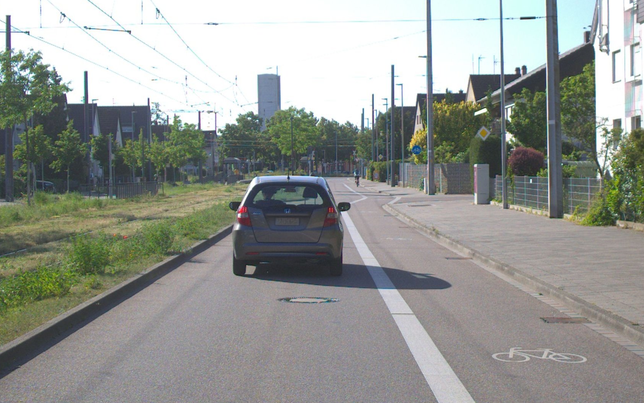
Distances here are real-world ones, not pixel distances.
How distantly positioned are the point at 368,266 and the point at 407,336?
9.44 metres

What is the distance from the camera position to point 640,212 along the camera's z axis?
103 feet

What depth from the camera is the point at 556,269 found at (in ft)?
65.8

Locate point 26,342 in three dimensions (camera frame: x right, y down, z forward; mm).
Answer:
(-2457, 1167, 10870)

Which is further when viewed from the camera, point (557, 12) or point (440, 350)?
point (557, 12)

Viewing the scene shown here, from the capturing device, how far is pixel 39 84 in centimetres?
4847

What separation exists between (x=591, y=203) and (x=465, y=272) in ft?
52.2

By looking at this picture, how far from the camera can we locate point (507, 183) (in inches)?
2070

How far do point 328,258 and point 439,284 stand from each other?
5.38 feet

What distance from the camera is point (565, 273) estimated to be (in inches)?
753

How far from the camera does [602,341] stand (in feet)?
40.4

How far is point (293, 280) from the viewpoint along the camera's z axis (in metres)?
19.1

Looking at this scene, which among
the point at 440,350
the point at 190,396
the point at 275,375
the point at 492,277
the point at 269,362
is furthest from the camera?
the point at 492,277

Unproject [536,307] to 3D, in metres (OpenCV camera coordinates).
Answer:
(2.55, 1.25, 15.46)

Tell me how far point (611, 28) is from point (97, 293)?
44.7 m

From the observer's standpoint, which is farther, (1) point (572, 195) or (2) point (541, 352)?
(1) point (572, 195)

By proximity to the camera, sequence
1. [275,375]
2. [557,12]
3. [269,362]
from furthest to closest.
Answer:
[557,12]
[269,362]
[275,375]

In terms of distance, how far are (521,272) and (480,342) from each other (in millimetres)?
7793

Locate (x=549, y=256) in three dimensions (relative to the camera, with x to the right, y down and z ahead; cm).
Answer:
(401, 97, 2294)

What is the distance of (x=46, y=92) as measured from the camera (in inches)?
1915

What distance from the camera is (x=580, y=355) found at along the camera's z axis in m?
11.3

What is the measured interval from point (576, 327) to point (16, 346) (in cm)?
590

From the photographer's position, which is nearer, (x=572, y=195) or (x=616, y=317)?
(x=616, y=317)
